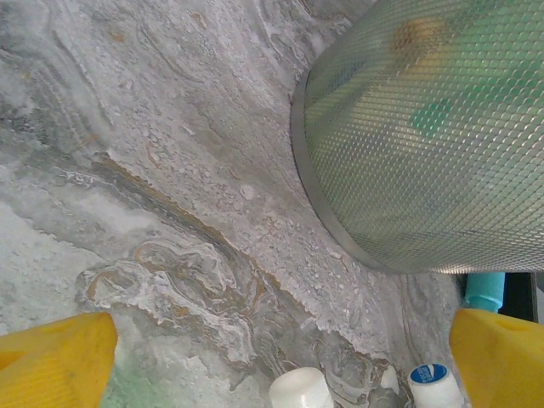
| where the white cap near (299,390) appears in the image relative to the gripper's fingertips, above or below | below |
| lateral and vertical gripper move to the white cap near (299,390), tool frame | right by 0.4 in / down by 3.3 in |
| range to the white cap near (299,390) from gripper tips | 3.7 in |
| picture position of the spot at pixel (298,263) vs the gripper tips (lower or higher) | higher |
